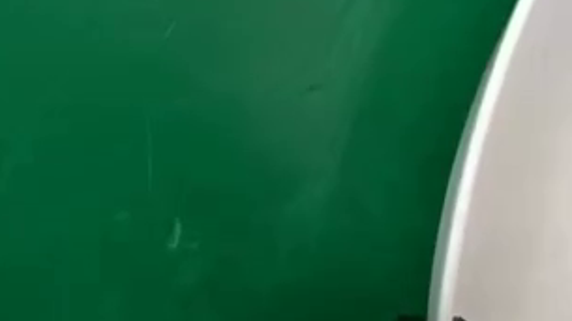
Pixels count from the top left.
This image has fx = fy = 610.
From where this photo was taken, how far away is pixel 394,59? 12.7 cm
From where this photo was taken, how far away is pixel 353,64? 12.5 cm
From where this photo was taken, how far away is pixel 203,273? 11.8 cm
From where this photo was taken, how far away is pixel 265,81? 12.2 cm
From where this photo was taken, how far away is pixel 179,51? 11.9 cm
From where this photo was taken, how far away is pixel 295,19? 12.3 cm
